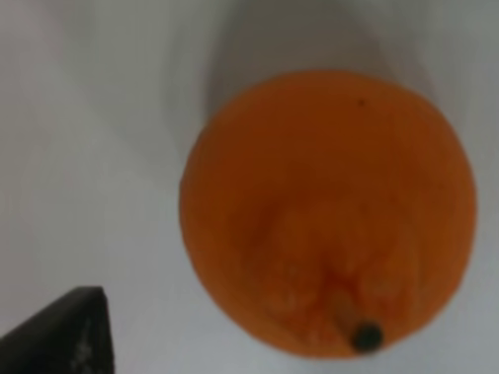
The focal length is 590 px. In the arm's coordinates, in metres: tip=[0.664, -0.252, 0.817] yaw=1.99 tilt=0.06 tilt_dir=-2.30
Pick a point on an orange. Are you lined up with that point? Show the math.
Orange: at (325, 203)
Going straight down, the gripper lands at: (336, 304)
Gap right in the image ≈ -0.002 m
Gap up in the image ≈ 0.017 m
Image right, in the arm's axes = (cos(yaw), sin(yaw)) = (cos(1.99), sin(1.99)) = (-0.407, 0.913)
Image up, in the arm's axes = (-sin(yaw), cos(yaw)) = (-0.913, -0.407)
Move = gap right × image right + gap up × image up = -0.002 × (-0.407, 0.913) + 0.017 × (-0.913, -0.407) = (-0.015, -0.009) m
Goal = tip + move = (0.664, -0.252) + (-0.015, -0.009) = (0.649, -0.261) m
Length of the move = √((-0.015)² + (-0.009)²) = 0.017 m
Lined up (within 0.02 m)? 0.017 < 0.02, so yes
